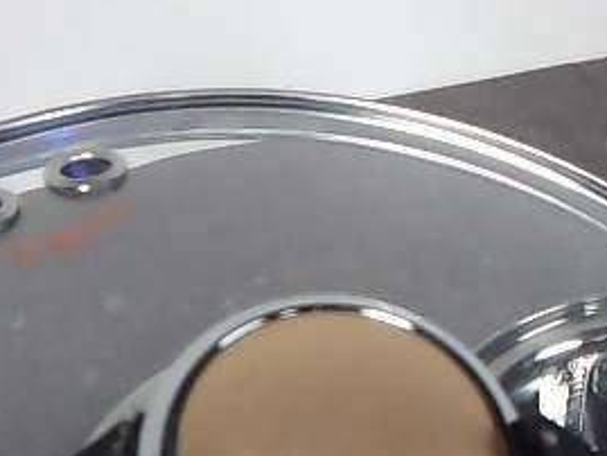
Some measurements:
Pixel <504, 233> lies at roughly 199 millimeters from the camera.
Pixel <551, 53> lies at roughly 902 millimeters from the camera.
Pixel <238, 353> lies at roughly 118 millimeters from the camera.
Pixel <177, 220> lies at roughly 200 millimeters from the camera.
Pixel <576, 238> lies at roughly 199 millimeters from the camera.
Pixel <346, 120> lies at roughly 220 millimeters from the camera.
